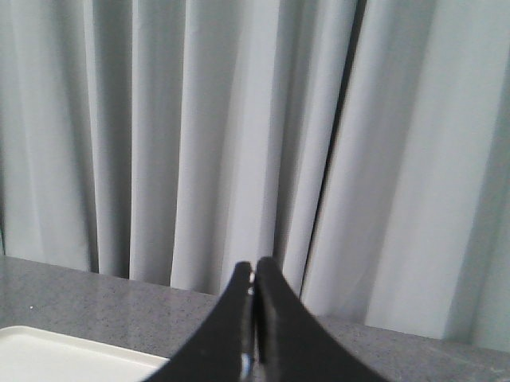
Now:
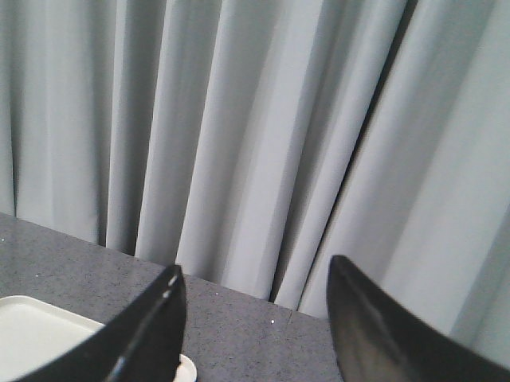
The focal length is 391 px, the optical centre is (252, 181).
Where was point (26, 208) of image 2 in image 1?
[15, 244]
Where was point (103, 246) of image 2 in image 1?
[96, 272]
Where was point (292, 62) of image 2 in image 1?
[260, 66]
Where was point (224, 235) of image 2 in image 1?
[216, 244]
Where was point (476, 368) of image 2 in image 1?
on the gripper
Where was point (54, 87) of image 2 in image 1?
[32, 119]
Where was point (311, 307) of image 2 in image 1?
[311, 308]
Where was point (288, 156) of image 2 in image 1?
[269, 156]
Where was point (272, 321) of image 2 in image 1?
hidden
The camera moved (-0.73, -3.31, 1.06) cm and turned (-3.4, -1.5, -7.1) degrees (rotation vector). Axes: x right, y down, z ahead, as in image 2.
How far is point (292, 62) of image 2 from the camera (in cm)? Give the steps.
Match in image 1: (260, 66)
Lens distortion: small
Corrected for the turn = (260, 66) rotated by (3.4, 1.5, 7.1) degrees = (286, 43)
Parallax in y = 43 - 62 = -19 px
Pixels from centre = 43 - 181 = -138 px
Depth = (focal length * move down - pixels from centre * move ahead) / parallax = (391 * (-3.31) - (-138) * 1.06) / (-19) = (-1294.21 - (-146.28)) / (-19) = -1147.93 / (-19) = 60.4 cm
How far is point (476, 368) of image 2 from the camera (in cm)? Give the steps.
Match in image 1: it moves with the camera, so can't triangulate
Depth by eye ≈ 6.0 cm
